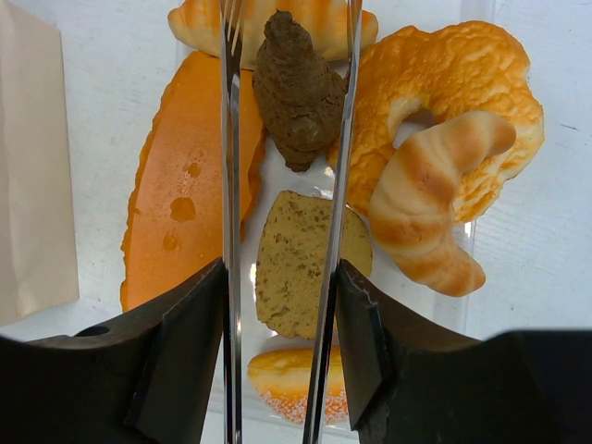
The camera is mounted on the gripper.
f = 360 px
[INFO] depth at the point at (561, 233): 27 cm
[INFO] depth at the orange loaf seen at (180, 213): 27 cm
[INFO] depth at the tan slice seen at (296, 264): 28 cm
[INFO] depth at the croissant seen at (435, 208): 21 cm
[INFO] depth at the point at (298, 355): 27 cm
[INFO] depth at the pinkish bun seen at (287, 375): 26 cm
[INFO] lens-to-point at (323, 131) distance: 23 cm
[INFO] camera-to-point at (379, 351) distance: 7 cm
